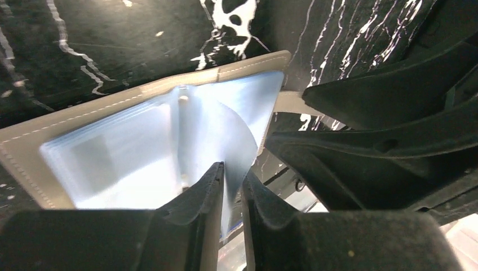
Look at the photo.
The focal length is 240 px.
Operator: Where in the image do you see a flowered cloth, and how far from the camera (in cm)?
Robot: The camera can't see the flowered cloth from here.
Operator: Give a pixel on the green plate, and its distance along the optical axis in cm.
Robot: I can't answer that: there isn't a green plate in the photo.
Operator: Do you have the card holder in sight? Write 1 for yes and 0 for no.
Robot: 1
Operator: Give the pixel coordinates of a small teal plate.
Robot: I can't spot any small teal plate.
